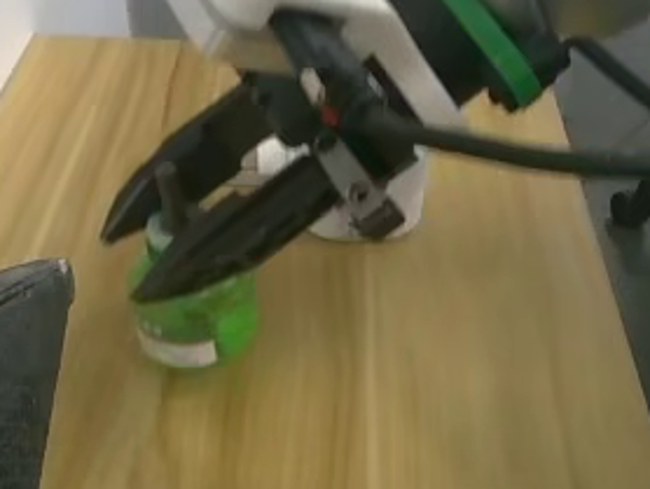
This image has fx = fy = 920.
If I'm looking through this camera, how far away is the point at column 492, row 368? Approximately 336 mm
How much distance separates the camera from the point at column 503, row 302? Approximately 362 mm
Quick one: depth of the point at column 8, row 141? Approximately 437 mm
Is the point at column 314, row 204 or is the point at column 333, row 347 the farther one from the camera? The point at column 333, row 347
